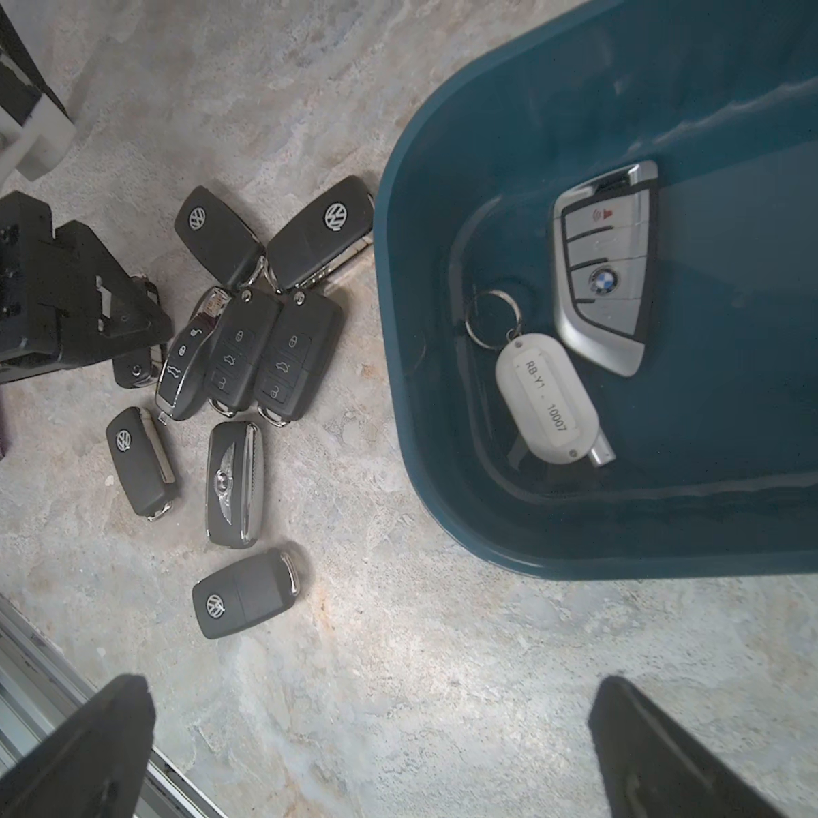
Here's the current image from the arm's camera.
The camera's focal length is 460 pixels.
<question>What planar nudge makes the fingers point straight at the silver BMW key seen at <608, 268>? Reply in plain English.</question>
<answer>The move is 95 mm right and 58 mm up.</answer>
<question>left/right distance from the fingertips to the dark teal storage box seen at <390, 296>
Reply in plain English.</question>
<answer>Around 6 mm right.</answer>
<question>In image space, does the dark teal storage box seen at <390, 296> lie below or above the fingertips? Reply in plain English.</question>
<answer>In the picture, the dark teal storage box seen at <390, 296> is above the fingertips.</answer>
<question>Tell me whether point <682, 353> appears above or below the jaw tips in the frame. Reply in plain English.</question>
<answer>In the frame, point <682, 353> is above the jaw tips.</answer>
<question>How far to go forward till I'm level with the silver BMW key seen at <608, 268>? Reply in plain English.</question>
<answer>That'd be 131 mm.</answer>
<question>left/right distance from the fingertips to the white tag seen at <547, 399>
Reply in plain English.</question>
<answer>My estimate is 74 mm right.</answer>
